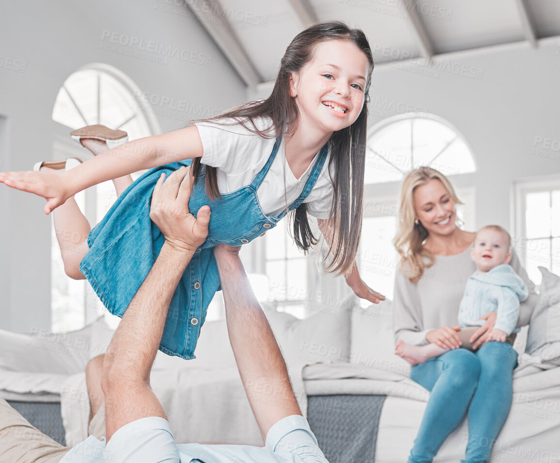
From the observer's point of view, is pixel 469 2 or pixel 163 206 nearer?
pixel 163 206

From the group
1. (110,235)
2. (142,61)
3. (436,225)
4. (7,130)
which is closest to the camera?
(110,235)

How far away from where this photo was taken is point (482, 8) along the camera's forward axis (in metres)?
5.36

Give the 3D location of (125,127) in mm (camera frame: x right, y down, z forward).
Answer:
(-1126, -758, 5115)

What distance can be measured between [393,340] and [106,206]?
2525 millimetres

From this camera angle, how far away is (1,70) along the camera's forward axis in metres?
4.02

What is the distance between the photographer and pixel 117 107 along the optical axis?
5036 mm

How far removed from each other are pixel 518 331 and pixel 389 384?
1.68 feet

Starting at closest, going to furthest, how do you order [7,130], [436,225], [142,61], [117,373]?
[117,373]
[436,225]
[7,130]
[142,61]

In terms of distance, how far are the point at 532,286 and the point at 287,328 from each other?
1236mm

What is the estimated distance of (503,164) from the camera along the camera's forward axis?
536 centimetres

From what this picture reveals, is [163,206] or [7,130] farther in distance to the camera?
[7,130]

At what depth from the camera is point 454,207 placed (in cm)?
265

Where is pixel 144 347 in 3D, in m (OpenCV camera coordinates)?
(-0.23, 0.19, 1.16)

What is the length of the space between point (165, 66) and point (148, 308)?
178 inches

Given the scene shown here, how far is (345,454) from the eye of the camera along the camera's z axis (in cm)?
234

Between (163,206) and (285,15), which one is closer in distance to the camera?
(163,206)

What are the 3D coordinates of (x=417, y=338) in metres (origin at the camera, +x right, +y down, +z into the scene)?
(0.49, 0.38, 2.46)

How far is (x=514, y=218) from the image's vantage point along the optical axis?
17.4 feet

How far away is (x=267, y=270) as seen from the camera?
6.30 m

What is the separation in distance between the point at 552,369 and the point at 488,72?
12.6 ft

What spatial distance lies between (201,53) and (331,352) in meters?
3.51

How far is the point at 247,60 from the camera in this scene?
20.5ft
